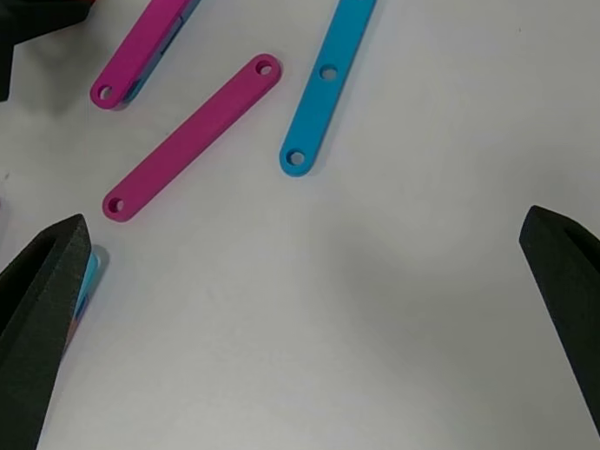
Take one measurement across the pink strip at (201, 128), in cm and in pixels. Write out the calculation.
True span: about 12.8 cm
Edges: (107, 216), (276, 60)
Apparent span = sqrt((276 - 107)^2 + (216 - 60)^2) = 230 px
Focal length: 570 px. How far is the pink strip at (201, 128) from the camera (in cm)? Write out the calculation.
Depth = focal length * true span / apparent span = 570 * 12.8 / 230 = 31.7 cm
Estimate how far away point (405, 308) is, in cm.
27.6
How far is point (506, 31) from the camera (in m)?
0.293
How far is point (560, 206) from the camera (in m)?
0.271
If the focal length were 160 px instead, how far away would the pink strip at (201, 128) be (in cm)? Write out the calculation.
Depth = focal length * true span / apparent span = 160 * 12.8 / 230 = 8.9 cm
